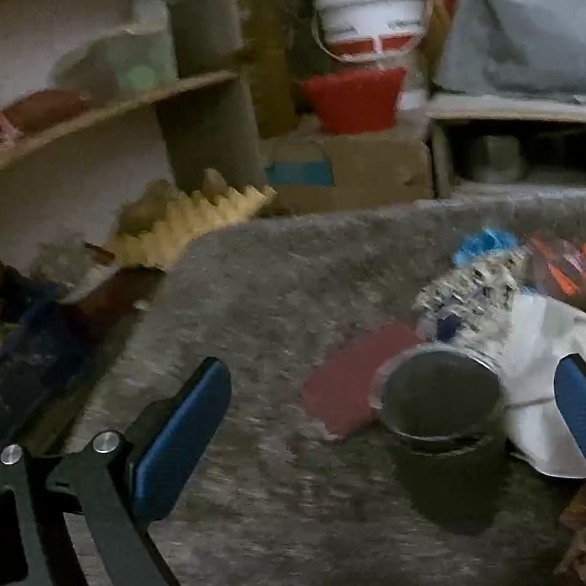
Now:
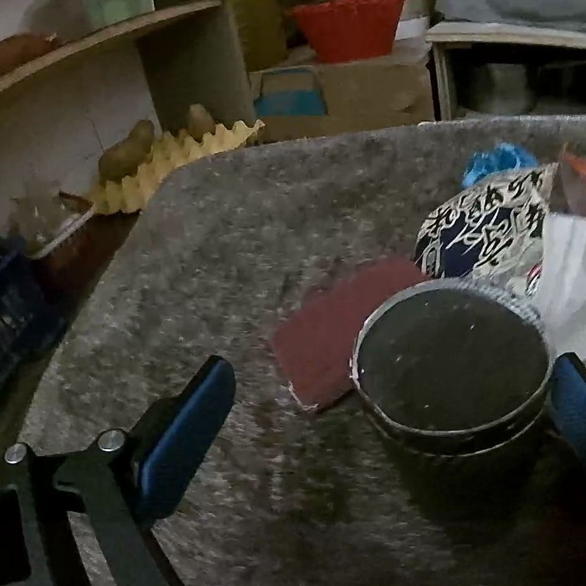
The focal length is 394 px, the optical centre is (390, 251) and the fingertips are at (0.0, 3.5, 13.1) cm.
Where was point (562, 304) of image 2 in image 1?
[523, 360]
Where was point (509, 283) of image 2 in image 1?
[486, 345]
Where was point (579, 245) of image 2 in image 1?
[538, 317]
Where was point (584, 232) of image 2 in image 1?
[542, 306]
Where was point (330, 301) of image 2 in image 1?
[348, 357]
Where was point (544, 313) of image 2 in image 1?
[508, 367]
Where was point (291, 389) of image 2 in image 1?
[317, 424]
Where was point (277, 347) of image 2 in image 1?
[305, 393]
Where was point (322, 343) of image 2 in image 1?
[343, 390]
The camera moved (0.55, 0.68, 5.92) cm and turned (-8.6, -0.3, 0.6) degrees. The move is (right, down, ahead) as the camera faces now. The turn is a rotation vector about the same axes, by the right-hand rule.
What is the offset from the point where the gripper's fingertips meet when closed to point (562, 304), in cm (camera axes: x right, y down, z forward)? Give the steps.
Match in image 1: (523, 360)
Lens distortion: noticeable, but triangulation still works here
With the camera's turn undone = (523, 360) rotated by (8.6, 0.3, -0.6) degrees = (522, 297)
Disparity in x = 522 − 562 = -40 px
Pixels from centre = 522 − 390 = 132 px
Depth = (focal length × move right − pixels from centre × move ahead) ÷ disparity = (394 × 0.55 − 132 × 5.92) ÷ (-40) = (216.7 − 781.44) ÷ (-40) = -564.74 ÷ (-40) = 14.1 cm
Right of the camera ≈ 6.6 cm
Down from the camera ≈ 2.0 cm
Offset = (right, down, depth) − fingertips = (6.6, 2.0, 14.1) − (0.0, 3.5, 13.1) = (6.6, -1.5, 1.0) cm
Between the fingers? no
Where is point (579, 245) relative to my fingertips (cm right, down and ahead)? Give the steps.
Match in image 1: (538, 317)
Lens distortion: too large to triangulate
Estimated depth ≈ 14.6 cm
Right of the camera ≈ 7.6 cm
Down from the camera ≈ -0.2 cm
Offset = (right, down, depth) − fingertips = (7.6, -0.2, 14.6) − (0.0, 3.5, 13.1) = (7.6, -3.7, 1.5) cm
Between the fingers? no
